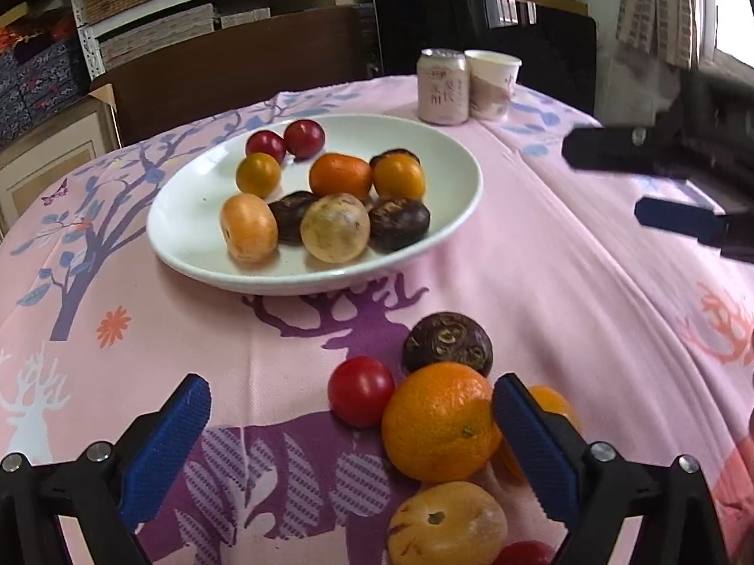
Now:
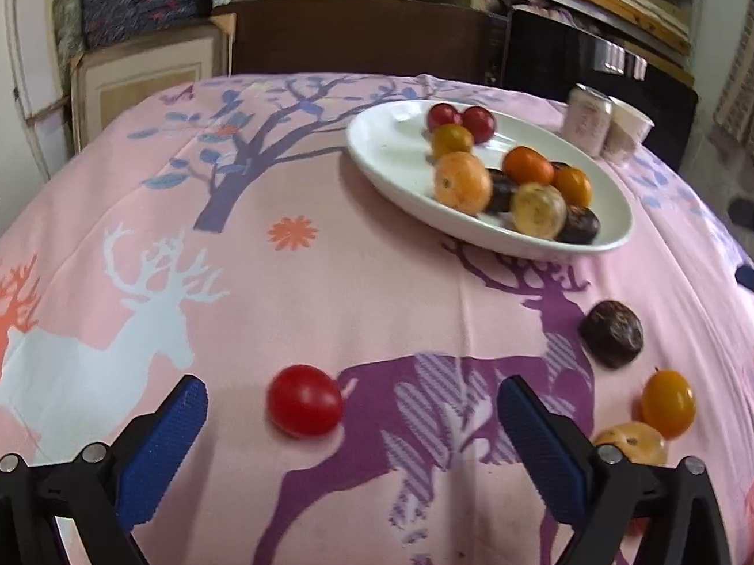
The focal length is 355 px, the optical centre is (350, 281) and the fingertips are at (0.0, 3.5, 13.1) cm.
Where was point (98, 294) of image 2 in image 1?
out of view
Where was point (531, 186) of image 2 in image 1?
[320, 203]
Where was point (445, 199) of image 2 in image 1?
[232, 252]
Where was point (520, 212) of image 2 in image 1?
[305, 240]
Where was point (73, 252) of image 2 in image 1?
out of view
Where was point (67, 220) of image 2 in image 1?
out of view
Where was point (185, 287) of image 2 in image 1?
[45, 398]
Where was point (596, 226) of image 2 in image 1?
[423, 217]
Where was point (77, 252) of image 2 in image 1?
out of view
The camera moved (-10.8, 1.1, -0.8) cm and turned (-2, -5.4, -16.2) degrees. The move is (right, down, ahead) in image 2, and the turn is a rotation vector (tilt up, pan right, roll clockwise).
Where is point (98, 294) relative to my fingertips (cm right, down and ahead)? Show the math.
Same point in image 1: out of view, so can't triangulate
Depth: about 17.3 cm
Right of the camera: about -15.1 cm
Down from the camera: about 0.8 cm
Offset = (right, down, depth) - fingertips = (-15.1, 0.8, 17.3) - (0.0, 3.5, 13.1) = (-15.1, -2.7, 4.2) cm
Between the fingers? no
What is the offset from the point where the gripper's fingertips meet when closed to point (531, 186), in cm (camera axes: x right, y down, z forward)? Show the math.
Same point in image 1: (320, 203)
Lens distortion: too large to triangulate
Depth: about 21.0 cm
Right of the camera: about 12.2 cm
Down from the camera: about -6.4 cm
Offset = (right, down, depth) - fingertips = (12.2, -6.4, 21.0) - (0.0, 3.5, 13.1) = (12.2, -9.9, 7.9) cm
Between the fingers? no
